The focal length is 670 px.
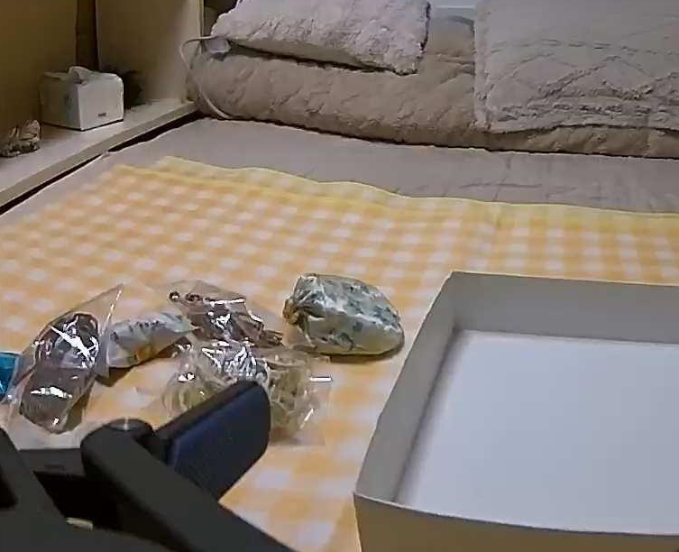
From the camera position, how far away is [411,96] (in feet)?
3.621

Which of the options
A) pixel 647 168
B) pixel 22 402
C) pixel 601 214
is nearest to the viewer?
pixel 22 402

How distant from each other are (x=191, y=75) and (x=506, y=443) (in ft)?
3.304

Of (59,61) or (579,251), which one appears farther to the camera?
(59,61)

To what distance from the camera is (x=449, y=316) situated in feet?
1.726

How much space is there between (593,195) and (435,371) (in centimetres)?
48.2

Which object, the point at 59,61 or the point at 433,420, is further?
the point at 59,61

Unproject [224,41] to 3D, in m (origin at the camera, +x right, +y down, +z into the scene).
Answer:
(-0.229, -0.427, 1.191)

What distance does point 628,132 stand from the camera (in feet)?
3.295

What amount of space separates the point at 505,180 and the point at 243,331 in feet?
1.772

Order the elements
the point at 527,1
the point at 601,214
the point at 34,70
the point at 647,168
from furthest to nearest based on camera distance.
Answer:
the point at 527,1
the point at 34,70
the point at 647,168
the point at 601,214

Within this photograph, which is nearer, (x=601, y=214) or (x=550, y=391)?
(x=550, y=391)

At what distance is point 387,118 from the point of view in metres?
1.095

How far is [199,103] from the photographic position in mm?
1216

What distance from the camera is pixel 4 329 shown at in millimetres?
523

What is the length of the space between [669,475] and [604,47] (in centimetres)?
91.6

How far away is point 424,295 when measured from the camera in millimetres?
621

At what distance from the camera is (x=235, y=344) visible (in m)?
0.479

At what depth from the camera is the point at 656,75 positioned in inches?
39.68

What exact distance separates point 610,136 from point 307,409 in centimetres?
79.0

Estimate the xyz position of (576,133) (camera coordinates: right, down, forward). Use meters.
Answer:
(0.382, -0.231, 1.025)

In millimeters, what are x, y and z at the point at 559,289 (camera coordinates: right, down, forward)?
(172, 12, 508)

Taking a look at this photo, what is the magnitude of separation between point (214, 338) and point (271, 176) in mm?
423
